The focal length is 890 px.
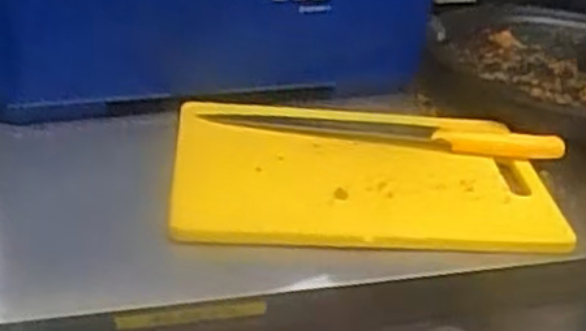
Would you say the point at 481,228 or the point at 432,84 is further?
the point at 432,84

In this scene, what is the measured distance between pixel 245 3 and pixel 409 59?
8.76 inches

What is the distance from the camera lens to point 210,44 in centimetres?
94.3

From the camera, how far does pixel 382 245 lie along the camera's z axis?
2.400ft

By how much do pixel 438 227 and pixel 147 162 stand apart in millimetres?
283

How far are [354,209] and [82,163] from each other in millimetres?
265

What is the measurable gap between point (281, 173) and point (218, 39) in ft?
0.677

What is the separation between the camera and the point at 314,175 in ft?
2.627

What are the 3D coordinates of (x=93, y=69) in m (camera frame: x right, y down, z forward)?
(-0.217, -0.105, 0.994)

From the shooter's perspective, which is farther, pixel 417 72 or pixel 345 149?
pixel 417 72

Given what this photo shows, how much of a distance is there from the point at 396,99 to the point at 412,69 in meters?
0.045

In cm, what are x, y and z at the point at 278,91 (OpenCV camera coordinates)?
(-1.6, -8.0, 97.8)

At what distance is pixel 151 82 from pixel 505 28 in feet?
1.524

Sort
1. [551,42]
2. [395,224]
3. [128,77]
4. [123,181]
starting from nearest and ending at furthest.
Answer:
[395,224]
[123,181]
[128,77]
[551,42]

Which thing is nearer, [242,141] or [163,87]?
[242,141]

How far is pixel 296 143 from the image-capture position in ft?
2.858

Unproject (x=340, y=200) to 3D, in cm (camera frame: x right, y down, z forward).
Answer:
(4.2, 3.0, 78.1)

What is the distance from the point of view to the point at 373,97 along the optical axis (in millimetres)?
1007

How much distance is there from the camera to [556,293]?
776mm

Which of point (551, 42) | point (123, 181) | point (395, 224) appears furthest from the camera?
point (551, 42)

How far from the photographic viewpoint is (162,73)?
981mm

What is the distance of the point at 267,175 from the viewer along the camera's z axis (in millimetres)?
801

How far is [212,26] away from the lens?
0.919 m
